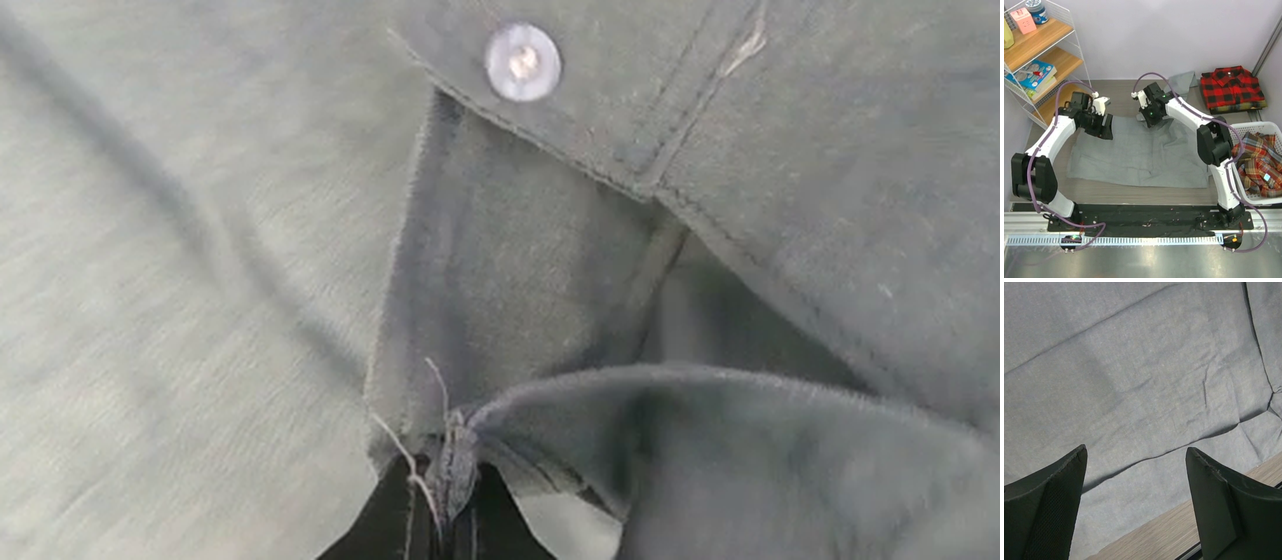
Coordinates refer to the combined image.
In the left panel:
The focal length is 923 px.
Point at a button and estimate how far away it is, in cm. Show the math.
Position in the image: (522, 50)
Endpoints: (506, 26), (538, 100)
Apparent size = √((538 − 506)² + (100 − 26)²) = 81 px
True size ≈ 1.3 cm
Depth = focal length × true size ÷ apparent size = 923 × 1.3 ÷ 81 = 14.8 cm
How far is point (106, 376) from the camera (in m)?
0.187
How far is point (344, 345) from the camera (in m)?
0.186
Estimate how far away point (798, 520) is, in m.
0.167
